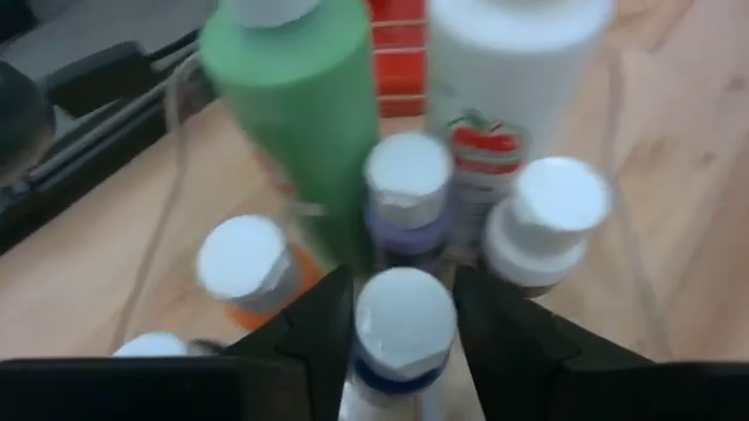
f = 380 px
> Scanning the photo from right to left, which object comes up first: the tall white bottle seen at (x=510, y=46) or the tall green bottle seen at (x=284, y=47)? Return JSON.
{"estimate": "the tall white bottle"}
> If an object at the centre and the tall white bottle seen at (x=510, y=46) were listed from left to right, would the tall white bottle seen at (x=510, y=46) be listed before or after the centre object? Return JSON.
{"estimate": "after"}
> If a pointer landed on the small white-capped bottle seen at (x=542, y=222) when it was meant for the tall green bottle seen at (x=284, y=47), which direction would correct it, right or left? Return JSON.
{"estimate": "left"}
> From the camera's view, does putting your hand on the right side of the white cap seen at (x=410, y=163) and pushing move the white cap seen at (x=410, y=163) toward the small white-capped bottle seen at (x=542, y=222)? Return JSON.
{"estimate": "no"}
